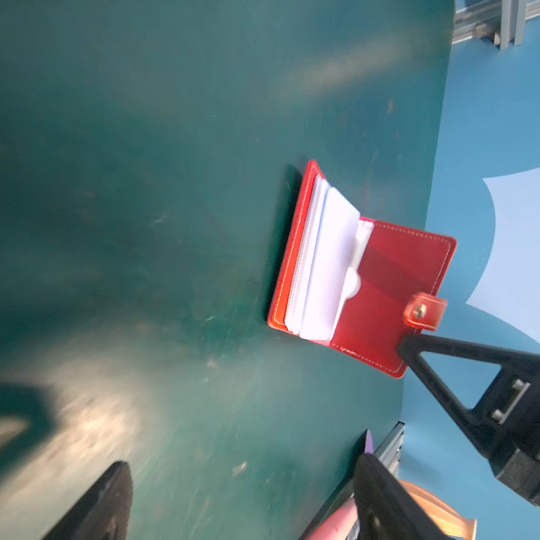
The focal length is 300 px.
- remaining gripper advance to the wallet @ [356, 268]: 15.0 cm
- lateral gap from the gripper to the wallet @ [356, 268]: 8.8 cm right
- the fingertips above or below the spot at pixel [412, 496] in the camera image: above
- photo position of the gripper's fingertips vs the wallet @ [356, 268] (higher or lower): lower
